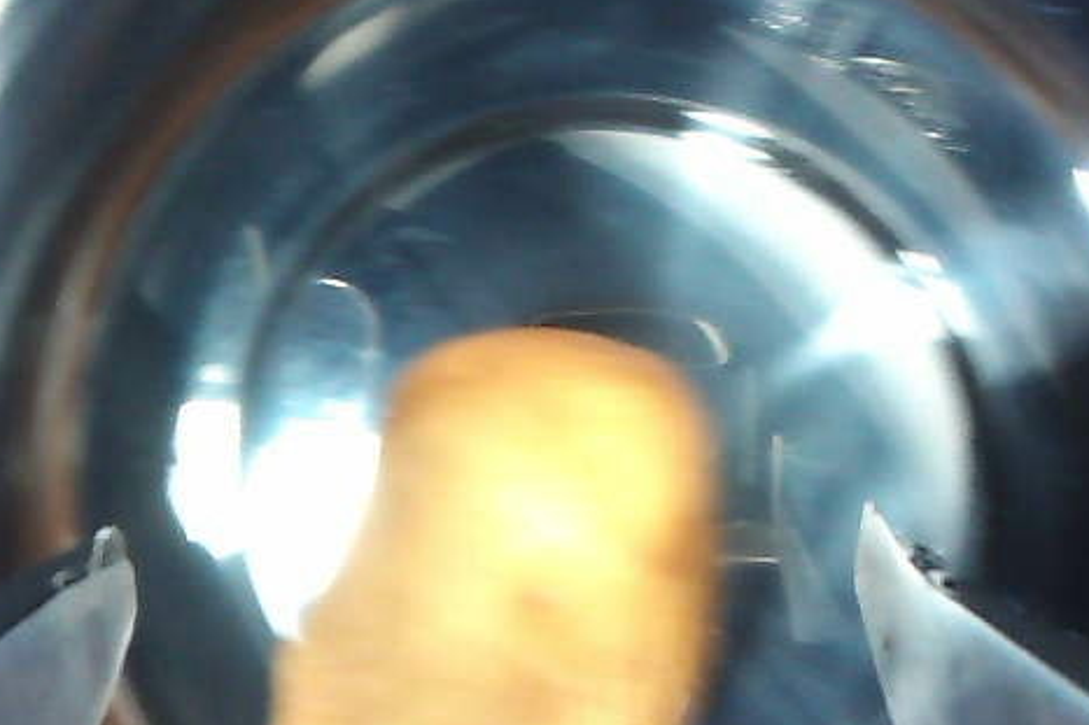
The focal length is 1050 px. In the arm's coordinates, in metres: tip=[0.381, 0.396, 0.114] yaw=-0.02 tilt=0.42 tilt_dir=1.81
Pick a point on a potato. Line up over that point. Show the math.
Potato: pixel (493, 677)
Going straight down, the gripper lands at: (502, 560)
Offset right in the image: about 0.000 m
Offset up in the image: about -0.012 m
Image right, in the arm's axes = (cos(yaw), sin(yaw)) = (cos(-0.02), sin(-0.02)) = (1.000, -0.020)
Image up, in the arm's axes = (-sin(yaw), cos(yaw)) = (0.020, 1.000)
Move = offset right * image right + offset up * image up = 0.000 * (1.000, -0.020) + (-0.012) * (0.020, 1.000) = (0.000, -0.012) m
Goal = tip + move = (0.381, 0.396) + (0.000, -0.012) = (0.381, 0.384) m
Length of the move = sqrt(0.000^2 + (-0.012)^2) = 0.012 m
Lined up already (within 0.02 m)? 0.012 < 0.02, so yes
